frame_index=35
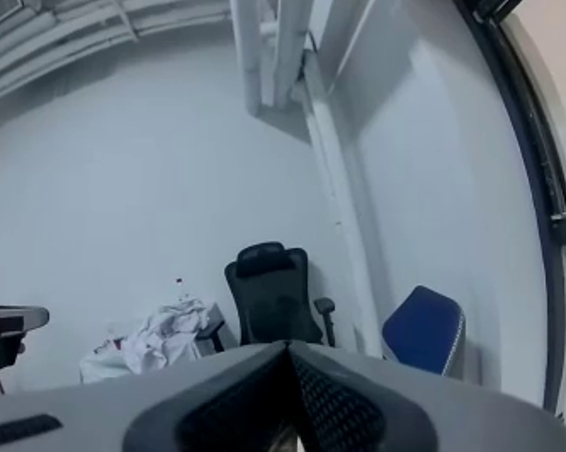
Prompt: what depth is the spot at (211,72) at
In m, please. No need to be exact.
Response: 1.6 m

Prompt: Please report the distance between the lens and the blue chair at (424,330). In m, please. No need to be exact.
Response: 0.7 m

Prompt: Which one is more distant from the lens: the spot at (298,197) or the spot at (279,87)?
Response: the spot at (298,197)

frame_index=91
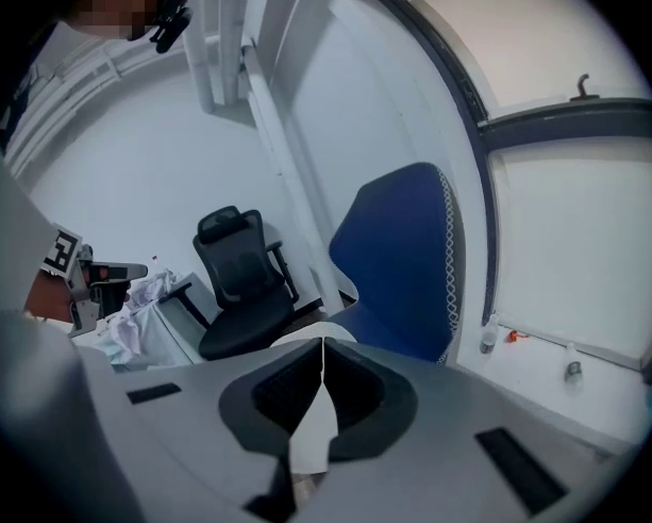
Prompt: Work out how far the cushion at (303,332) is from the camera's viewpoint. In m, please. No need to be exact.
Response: 0.5 m

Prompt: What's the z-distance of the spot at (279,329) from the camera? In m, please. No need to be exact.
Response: 0.6 m

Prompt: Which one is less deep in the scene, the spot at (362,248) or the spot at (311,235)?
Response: the spot at (362,248)

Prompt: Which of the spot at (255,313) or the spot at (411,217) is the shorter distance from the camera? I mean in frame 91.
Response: the spot at (411,217)

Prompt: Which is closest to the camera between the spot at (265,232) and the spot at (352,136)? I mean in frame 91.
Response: the spot at (352,136)

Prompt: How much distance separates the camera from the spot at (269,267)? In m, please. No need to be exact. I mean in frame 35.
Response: 1.5 m

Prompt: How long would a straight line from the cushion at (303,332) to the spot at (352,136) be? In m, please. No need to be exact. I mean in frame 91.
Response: 0.7 m

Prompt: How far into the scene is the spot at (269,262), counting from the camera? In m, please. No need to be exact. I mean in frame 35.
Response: 1.5 m

